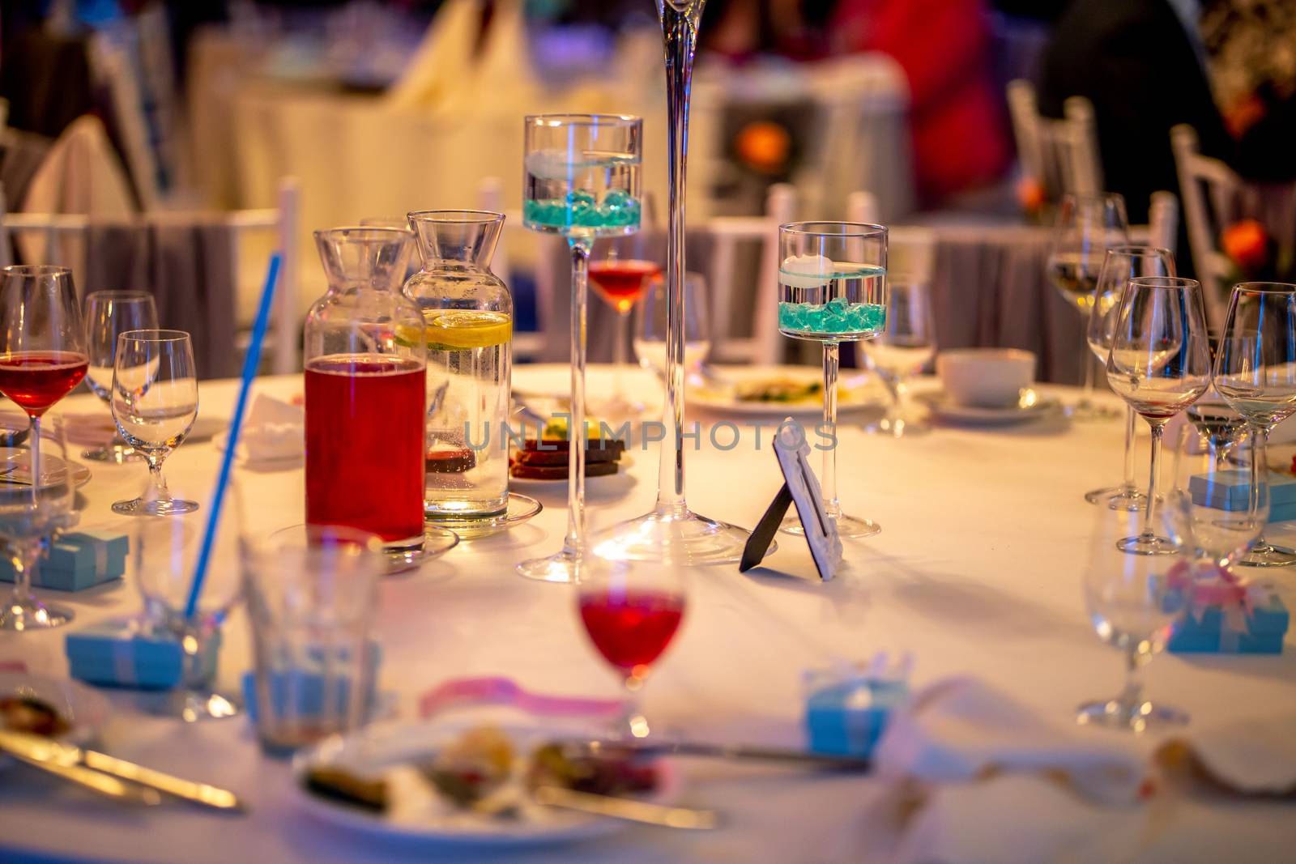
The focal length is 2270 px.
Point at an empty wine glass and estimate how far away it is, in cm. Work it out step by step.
Pixel: (1159, 369)
Endpoints: (1148, 553), (1164, 276)
Apparent span = sqrt((1164 - 1148)^2 + (553 - 276)^2) = 277 px
Physical span: about 21.8 cm
Depth = focal length * physical span / apparent span = 2270 * 21.8 / 277 = 178.6 cm
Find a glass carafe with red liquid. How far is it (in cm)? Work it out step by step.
Pixel: (364, 389)
Endpoints: (362, 228), (388, 550)
Apparent span = sqrt((388 - 362)^2 + (550 - 228)^2) = 323 px
Physical span: about 23.6 cm
Depth = focal length * physical span / apparent span = 2270 * 23.6 / 323 = 165.9 cm
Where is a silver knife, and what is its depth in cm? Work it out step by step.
Pixel: (721, 753)
Endpoints: (557, 742), (871, 763)
Apparent span = sqrt((871 - 557)^2 + (763 - 742)^2) = 315 px
Physical span: about 18.6 cm
Depth = focal length * physical span / apparent span = 2270 * 18.6 / 315 = 134.0 cm
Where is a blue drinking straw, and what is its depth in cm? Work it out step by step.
Pixel: (233, 434)
Endpoints: (189, 615), (278, 253)
Apparent span = sqrt((278 - 189)^2 + (615 - 253)^2) = 373 px
Physical span: about 24.5 cm
Depth = focal length * physical span / apparent span = 2270 * 24.5 / 373 = 149.1 cm
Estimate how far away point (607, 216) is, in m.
1.629
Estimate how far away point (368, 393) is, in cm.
163.9
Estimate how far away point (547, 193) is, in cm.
162.9
